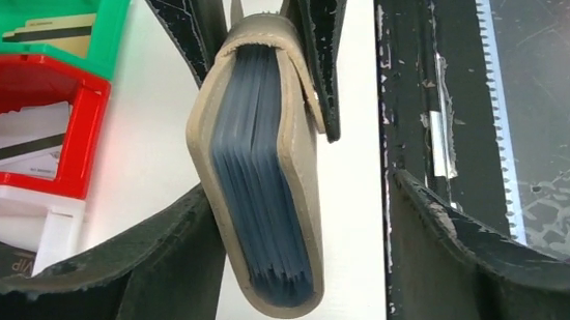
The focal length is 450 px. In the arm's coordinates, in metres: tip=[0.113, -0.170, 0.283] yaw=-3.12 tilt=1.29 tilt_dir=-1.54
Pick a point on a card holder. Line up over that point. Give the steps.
Card holder: at (255, 124)
Where the gripper would land: (310, 181)
Error right in the picture ≈ -0.013 m
Error up in the picture ≈ 0.005 m
Picture right, in the arm's axes = (cos(yaw), sin(yaw)) = (cos(-3.12), sin(-3.12)) = (-1.000, -0.022)
Picture up, in the arm's axes = (-sin(yaw), cos(yaw)) = (0.022, -1.000)
Move = error right × picture right + error up × picture up = -0.013 × (-1.000, -0.022) + 0.005 × (0.022, -1.000) = (0.013, -0.005) m
Target = tip + move = (0.113, -0.170) + (0.013, -0.005) = (0.126, -0.175) m
Distance to move = √(0.013² + (-0.005)²) = 0.014 m
Lined up to begin with (within 0.02 m)? 0.014 < 0.02, so yes
